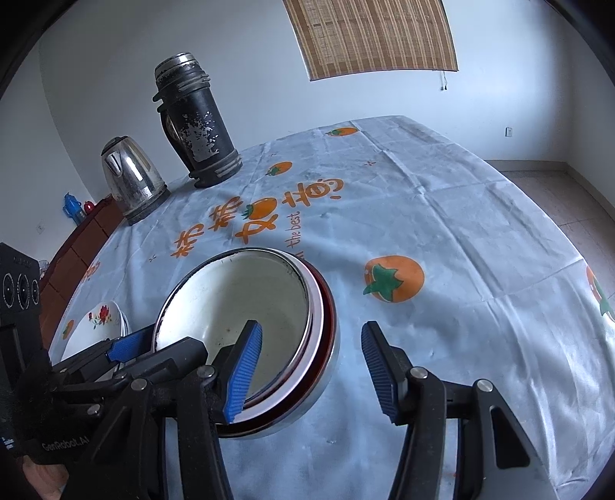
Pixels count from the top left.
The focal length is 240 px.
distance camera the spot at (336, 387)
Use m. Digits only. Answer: 0.145
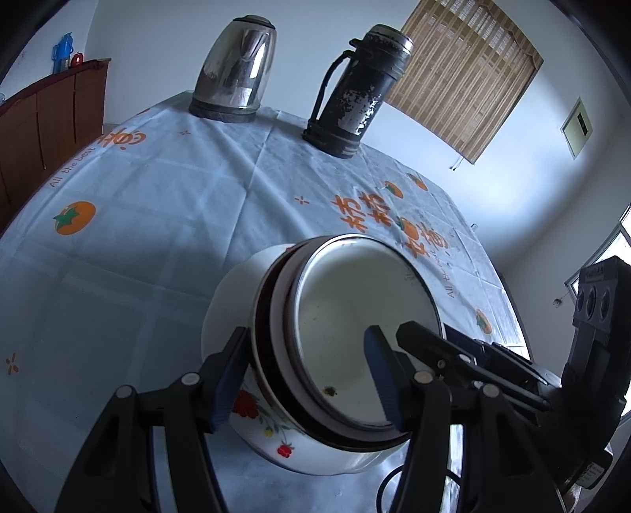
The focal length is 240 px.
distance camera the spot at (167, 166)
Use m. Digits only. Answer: 0.260
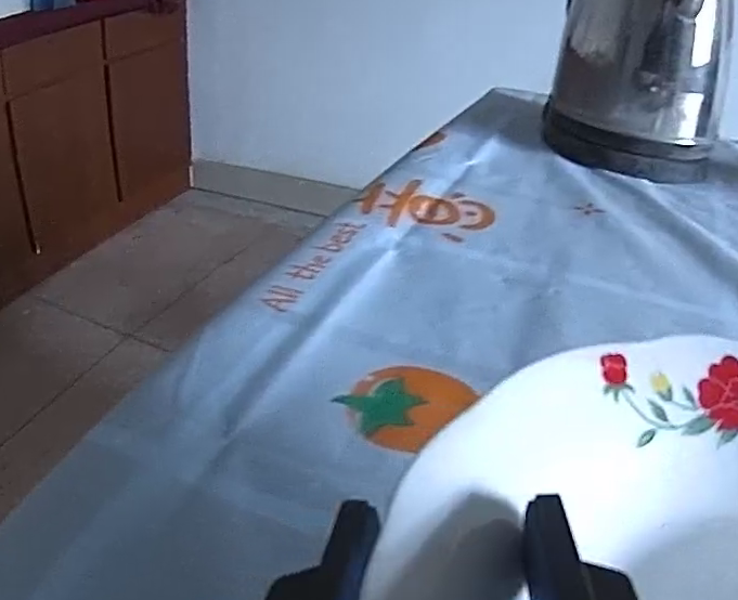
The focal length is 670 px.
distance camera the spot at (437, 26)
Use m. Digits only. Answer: 1.826
